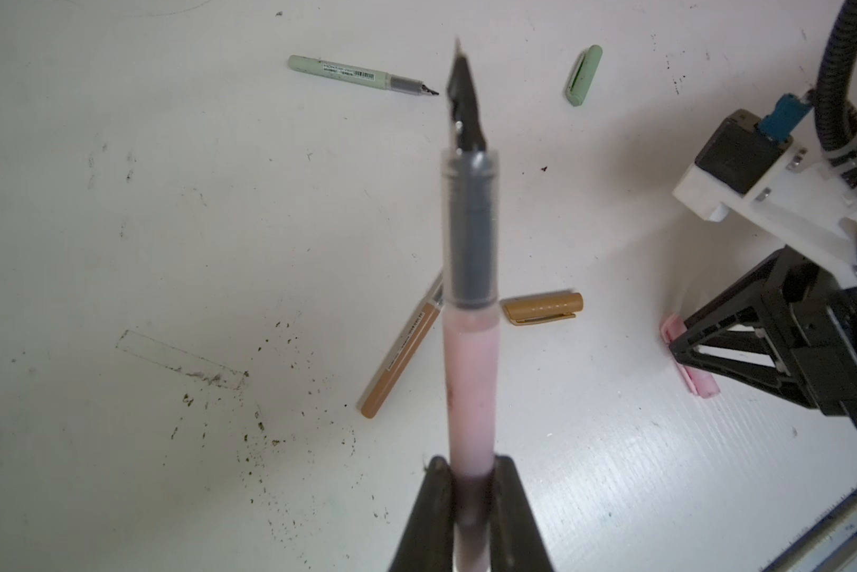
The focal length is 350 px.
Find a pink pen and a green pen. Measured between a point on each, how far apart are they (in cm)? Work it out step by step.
Pink pen: pixel (471, 314), depth ≈ 7.1 cm
Green pen: pixel (344, 72), depth ≈ 28.6 cm
Difference in the image plane ≈ 19.2 cm
Depth difference = 28.6 - 7.1 = 21.5 cm
Total distance = √(difference in the image plane² + depth difference²) = √(19.2² + 21.5²) = 28.8 cm
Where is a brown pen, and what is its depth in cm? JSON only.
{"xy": [418, 325], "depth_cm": 24.3}
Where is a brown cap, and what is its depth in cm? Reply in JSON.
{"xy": [545, 308], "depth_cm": 25.0}
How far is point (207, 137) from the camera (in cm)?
26.9
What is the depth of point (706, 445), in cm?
24.5
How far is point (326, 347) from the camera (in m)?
0.238
